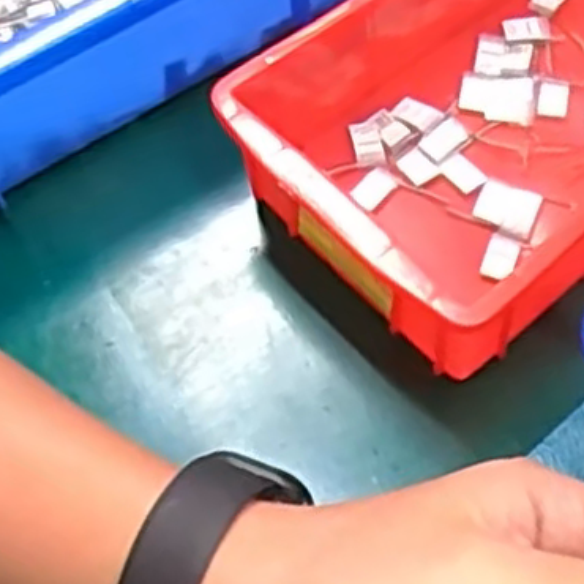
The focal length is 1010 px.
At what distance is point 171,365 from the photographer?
1.237 feet

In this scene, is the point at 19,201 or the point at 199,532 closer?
the point at 199,532

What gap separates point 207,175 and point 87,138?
2.01 inches

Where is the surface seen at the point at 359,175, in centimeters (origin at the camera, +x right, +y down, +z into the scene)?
(2.7, -4.7, 40.4)

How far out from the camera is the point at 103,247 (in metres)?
0.412

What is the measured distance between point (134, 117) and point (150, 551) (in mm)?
212

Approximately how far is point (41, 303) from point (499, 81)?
207mm

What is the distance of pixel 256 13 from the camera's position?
16.44 inches

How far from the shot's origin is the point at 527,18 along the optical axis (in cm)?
43.5

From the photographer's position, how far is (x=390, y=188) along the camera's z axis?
1.314ft

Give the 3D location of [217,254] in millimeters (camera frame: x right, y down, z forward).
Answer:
(-29, -15, 399)

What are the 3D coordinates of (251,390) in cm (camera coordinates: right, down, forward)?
(-1.4, 3.5, 37.1)

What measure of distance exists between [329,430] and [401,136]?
0.413 feet

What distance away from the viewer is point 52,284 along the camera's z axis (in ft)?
1.307

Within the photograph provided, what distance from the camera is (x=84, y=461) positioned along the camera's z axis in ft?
0.971

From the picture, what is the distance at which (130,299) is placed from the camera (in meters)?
0.392

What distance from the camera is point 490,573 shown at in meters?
0.231

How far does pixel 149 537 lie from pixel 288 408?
0.103m

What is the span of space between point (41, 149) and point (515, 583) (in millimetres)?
261
